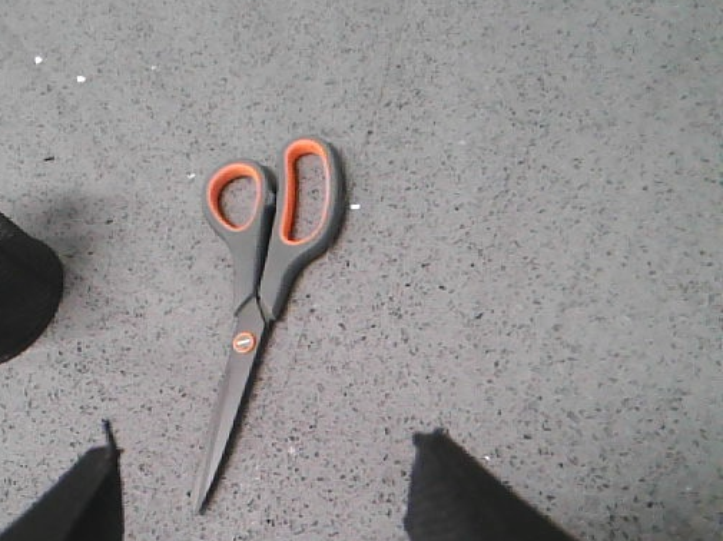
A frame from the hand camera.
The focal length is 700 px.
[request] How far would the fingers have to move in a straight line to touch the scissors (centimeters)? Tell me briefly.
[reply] Distance from the fingertips to the scissors: 23.7 cm.
